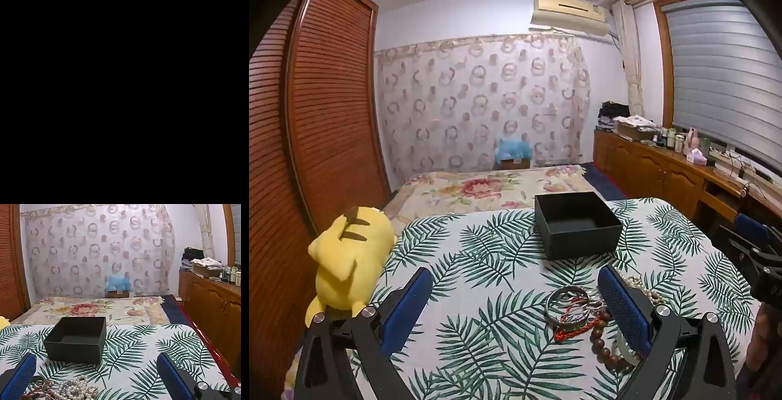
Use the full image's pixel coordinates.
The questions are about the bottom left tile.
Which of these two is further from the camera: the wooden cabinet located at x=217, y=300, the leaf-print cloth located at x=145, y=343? wooden cabinet
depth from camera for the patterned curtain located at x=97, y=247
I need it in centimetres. 206.8
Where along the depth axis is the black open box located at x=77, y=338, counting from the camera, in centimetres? 39.5
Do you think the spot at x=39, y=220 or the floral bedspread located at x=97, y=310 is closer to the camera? floral bedspread located at x=97, y=310
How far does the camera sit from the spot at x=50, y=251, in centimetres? 201.2
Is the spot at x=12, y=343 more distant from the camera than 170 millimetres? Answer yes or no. yes
